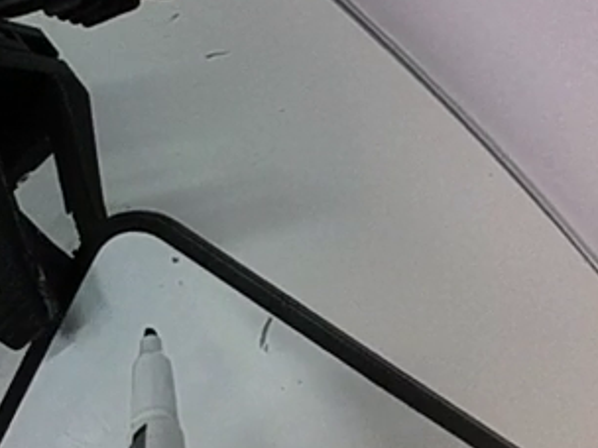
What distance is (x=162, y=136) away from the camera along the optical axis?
1.598 ft

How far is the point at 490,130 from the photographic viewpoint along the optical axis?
0.664 meters

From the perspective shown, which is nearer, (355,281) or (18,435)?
(18,435)

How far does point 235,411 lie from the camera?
0.176 metres

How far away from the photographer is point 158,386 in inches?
4.68

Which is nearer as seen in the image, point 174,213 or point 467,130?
point 174,213

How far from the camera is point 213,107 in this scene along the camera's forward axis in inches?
20.84

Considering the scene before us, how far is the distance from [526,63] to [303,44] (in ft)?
0.702

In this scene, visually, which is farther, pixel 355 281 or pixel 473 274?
pixel 473 274

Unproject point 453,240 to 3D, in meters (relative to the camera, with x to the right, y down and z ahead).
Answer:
(0.120, 0.013, 0.521)

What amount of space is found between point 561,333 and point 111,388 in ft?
1.329

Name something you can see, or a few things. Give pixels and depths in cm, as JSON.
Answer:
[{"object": "white marker", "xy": [156, 437], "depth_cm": 10.5}]

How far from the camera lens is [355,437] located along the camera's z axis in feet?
0.559

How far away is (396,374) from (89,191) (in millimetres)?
110

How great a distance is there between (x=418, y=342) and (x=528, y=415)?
0.308ft

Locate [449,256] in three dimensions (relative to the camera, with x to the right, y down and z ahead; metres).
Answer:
(0.114, 0.025, 0.507)

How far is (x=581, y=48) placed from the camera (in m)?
0.558

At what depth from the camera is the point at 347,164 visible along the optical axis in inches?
21.14
